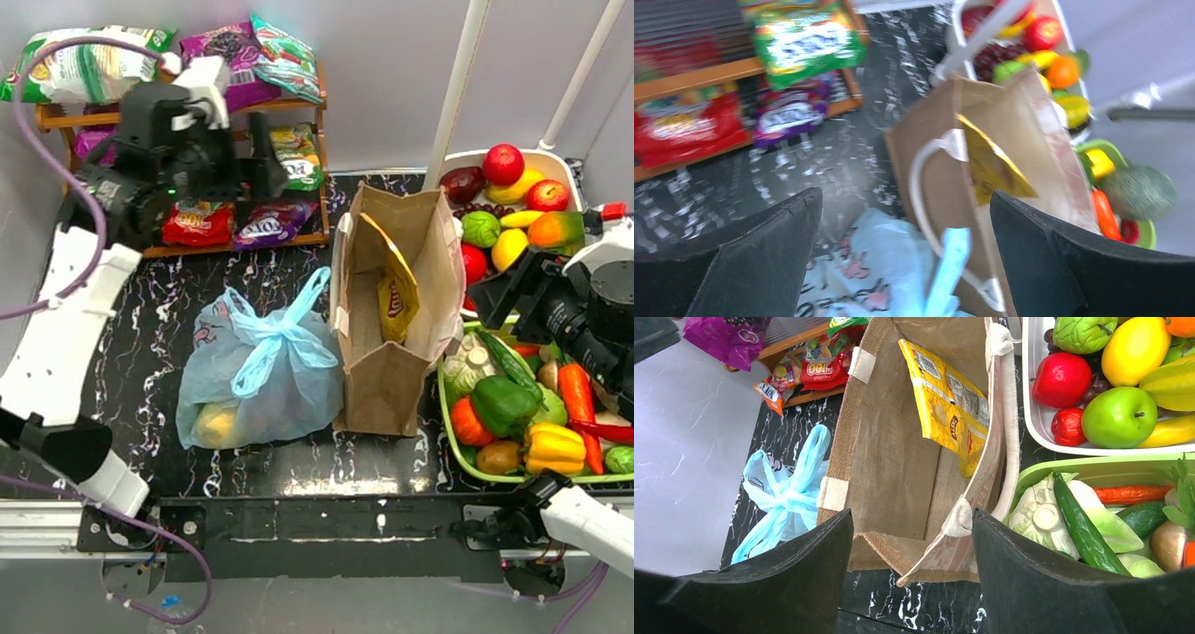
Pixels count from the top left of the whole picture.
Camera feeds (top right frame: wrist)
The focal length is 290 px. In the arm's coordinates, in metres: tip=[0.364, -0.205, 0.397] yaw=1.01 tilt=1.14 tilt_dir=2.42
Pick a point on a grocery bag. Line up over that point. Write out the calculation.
Grocery bag: at (882, 277)
Spot straight below the gripper: (833, 219)
Gap right in the image: about 0.042 m
Gap up in the image: about -0.071 m
Image right, in the arm's axes = (cos(yaw), sin(yaw)) = (cos(1.01), sin(1.01)) = (0.532, 0.847)
Image up, in the arm's axes = (-sin(yaw), cos(yaw)) = (-0.847, 0.532)
Move = gap right * image right + gap up * image up = 0.042 * (0.532, 0.847) + (-0.071) * (-0.847, 0.532) = (0.082, -0.002) m
Goal = tip + move = (0.364, -0.205) + (0.082, -0.002) = (0.446, -0.207) m
Length of the move = sqrt(0.082^2 + (-0.002)^2) = 0.082 m
Already lined up (within 0.02 m)? 0.082 >= 0.02, so no
